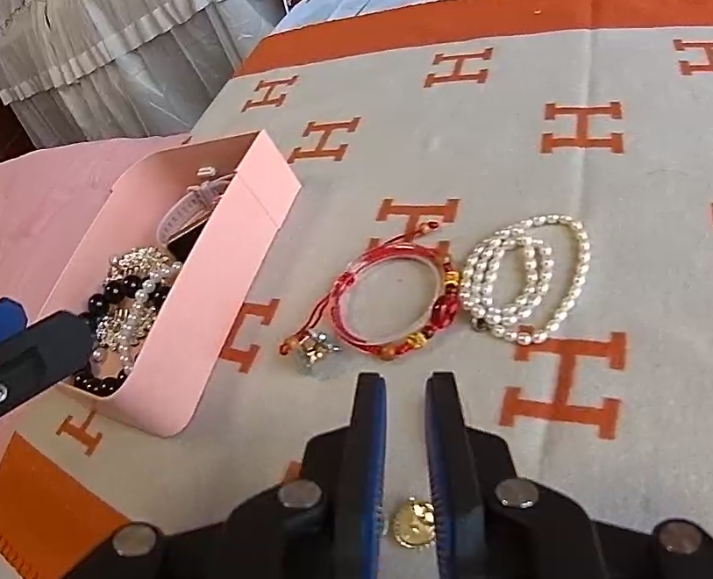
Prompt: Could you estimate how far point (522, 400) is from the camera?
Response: Approx. 19.8 cm

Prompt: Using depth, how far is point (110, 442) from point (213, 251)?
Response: Approx. 12.8 cm

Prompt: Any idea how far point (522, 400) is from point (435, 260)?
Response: Approx. 8.3 cm

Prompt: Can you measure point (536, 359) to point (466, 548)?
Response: Approx. 14.3 cm

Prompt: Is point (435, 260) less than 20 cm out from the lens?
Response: Nope

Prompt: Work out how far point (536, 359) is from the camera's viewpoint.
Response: Approx. 20.4 cm

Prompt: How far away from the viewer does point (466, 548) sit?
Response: Approx. 7.3 cm

